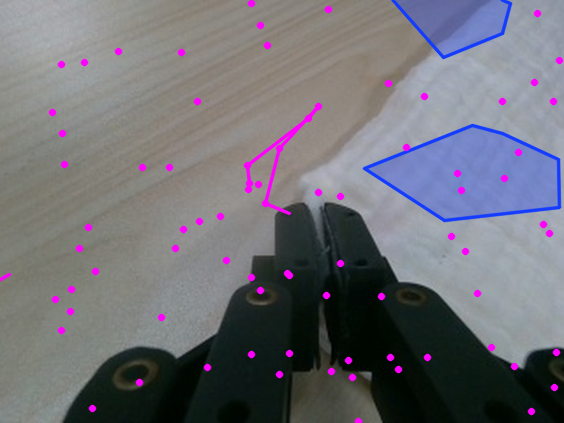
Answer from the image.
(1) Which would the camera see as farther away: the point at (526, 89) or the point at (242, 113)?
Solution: The point at (526, 89)
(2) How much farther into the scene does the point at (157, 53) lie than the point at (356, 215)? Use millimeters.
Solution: 54 mm
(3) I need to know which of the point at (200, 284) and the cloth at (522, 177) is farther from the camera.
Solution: The cloth at (522, 177)
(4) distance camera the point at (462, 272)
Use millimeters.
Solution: 102 mm
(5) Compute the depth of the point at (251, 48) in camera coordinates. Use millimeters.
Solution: 156 mm
